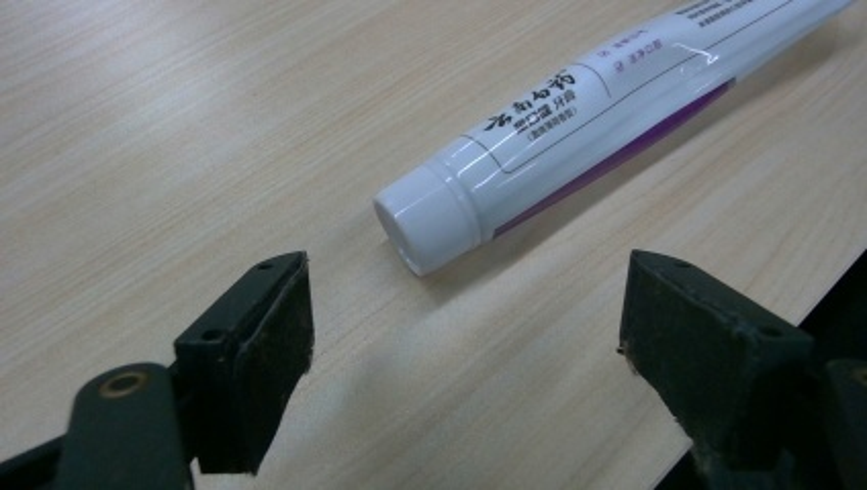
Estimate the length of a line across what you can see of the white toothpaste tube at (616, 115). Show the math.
Real size ~ 3.4 cm
Opposite edges: (581, 59), (639, 151)
Apparent size = sqrt((639 - 581)**2 + (151 - 59)**2) = 109 px
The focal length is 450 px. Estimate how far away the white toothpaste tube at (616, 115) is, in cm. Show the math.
Depth = focal length * real size / apparent size = 450 * 3.4 / 109 = 14.0 cm
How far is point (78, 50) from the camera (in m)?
0.189
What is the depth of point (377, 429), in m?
0.116
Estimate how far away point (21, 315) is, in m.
0.134
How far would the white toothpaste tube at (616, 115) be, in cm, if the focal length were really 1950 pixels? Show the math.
Depth = focal length * real size / apparent size = 1950 * 3.4 / 109 = 60.8 cm
